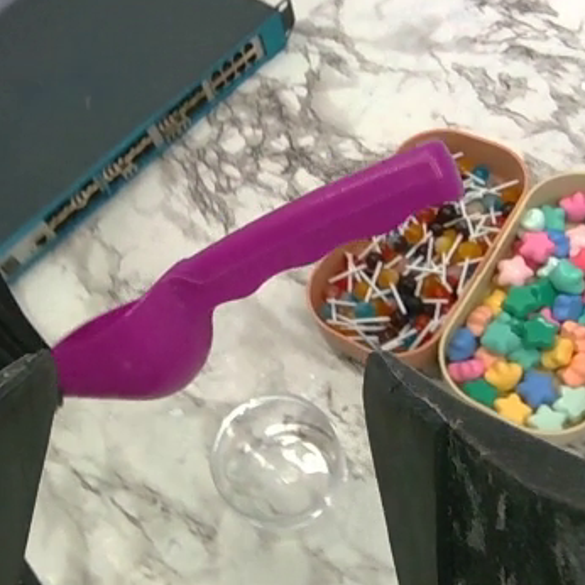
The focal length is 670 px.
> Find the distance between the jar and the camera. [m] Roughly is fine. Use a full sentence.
The picture puts the jar at a depth of 0.47 meters.
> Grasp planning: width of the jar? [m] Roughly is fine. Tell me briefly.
The width of the jar is 0.09 meters.
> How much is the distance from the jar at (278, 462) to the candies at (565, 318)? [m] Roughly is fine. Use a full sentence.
The straight-line distance between the jar and the candies is 0.22 meters.
